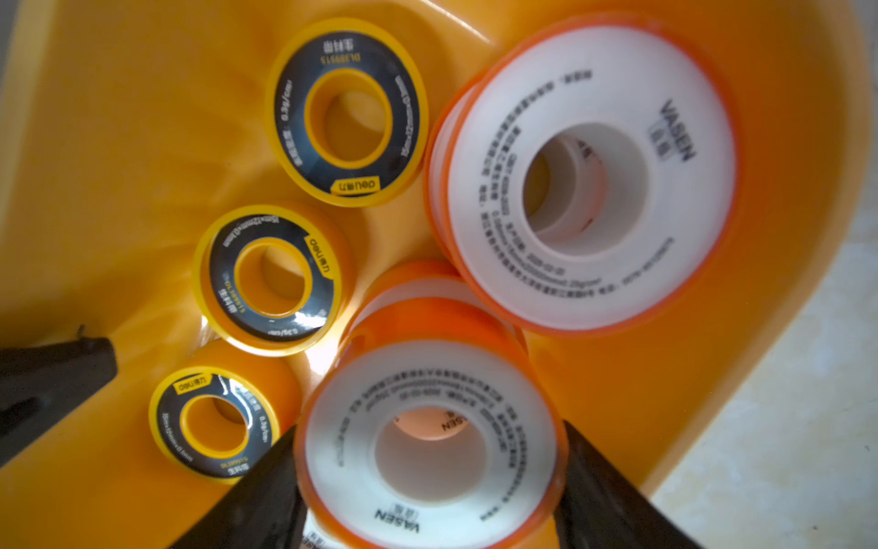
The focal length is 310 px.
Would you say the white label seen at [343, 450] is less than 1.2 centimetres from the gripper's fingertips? no
